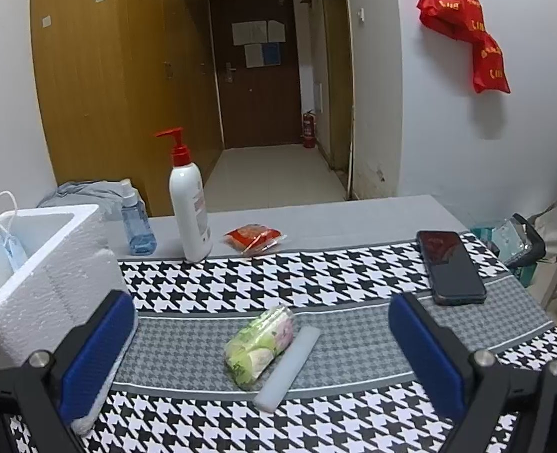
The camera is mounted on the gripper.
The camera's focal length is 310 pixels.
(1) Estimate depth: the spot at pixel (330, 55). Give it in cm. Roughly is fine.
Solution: 243 cm
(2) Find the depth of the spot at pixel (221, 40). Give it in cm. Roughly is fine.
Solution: 326 cm
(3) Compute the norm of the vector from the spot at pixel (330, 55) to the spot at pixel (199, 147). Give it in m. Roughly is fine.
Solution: 1.47 m
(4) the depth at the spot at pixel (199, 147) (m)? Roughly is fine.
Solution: 2.66 m
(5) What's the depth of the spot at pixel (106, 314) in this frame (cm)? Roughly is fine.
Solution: 9 cm
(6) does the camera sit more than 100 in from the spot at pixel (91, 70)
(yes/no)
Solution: no
